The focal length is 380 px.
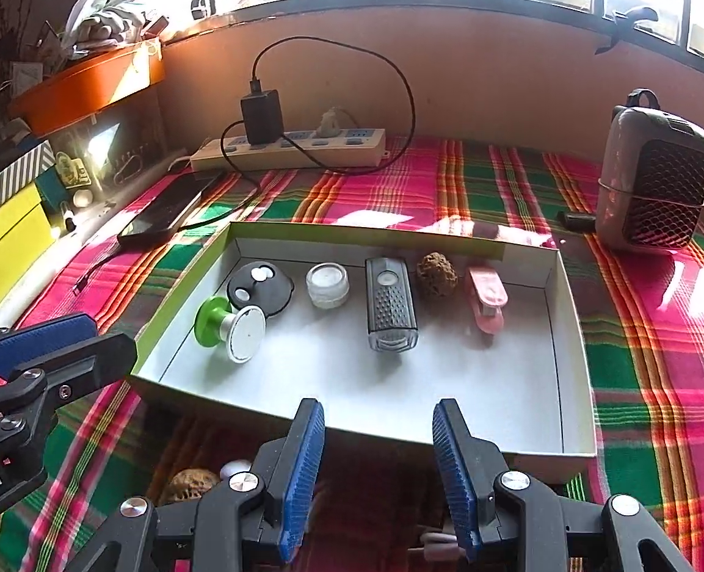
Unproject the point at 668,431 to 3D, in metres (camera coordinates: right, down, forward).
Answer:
(0.184, 0.081, 0.148)

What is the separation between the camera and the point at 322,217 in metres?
0.333

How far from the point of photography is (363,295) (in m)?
0.252

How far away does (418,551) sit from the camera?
130 mm

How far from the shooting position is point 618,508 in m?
0.055

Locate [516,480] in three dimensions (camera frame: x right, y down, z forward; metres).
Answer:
(0.037, 0.044, 0.071)

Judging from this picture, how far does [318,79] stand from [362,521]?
0.531m

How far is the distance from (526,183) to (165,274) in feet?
1.247

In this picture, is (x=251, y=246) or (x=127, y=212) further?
(x=127, y=212)

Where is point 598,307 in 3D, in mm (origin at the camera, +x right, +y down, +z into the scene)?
(177, 12, 228)

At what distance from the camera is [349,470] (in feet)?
0.536

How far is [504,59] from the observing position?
15.66 inches

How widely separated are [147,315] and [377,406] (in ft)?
0.628

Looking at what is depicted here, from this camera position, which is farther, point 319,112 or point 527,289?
point 319,112

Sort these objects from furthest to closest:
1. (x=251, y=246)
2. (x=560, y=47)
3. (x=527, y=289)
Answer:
(x=560, y=47) → (x=251, y=246) → (x=527, y=289)

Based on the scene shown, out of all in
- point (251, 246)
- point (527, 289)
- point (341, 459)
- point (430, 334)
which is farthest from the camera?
point (251, 246)

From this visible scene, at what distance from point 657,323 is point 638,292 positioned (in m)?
0.035

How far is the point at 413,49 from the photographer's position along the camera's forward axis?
426 millimetres

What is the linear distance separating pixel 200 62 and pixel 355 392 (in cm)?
56.7

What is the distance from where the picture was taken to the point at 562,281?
20.4 centimetres

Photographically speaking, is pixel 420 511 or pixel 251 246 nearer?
pixel 420 511

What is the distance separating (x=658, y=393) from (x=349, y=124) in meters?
0.469

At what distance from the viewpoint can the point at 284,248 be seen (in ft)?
0.920
